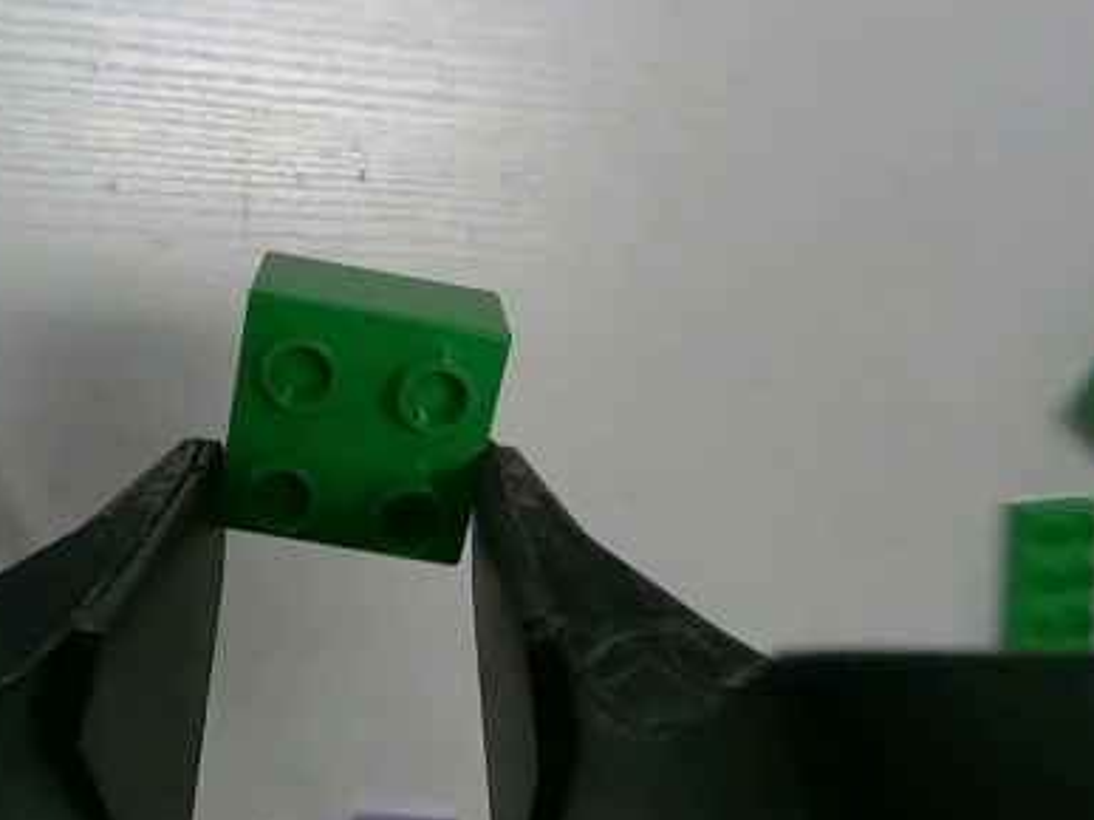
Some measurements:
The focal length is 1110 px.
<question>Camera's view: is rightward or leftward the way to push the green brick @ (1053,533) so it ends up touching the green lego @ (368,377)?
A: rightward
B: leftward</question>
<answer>B</answer>
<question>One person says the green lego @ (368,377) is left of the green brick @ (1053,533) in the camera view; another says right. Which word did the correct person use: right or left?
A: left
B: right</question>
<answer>A</answer>
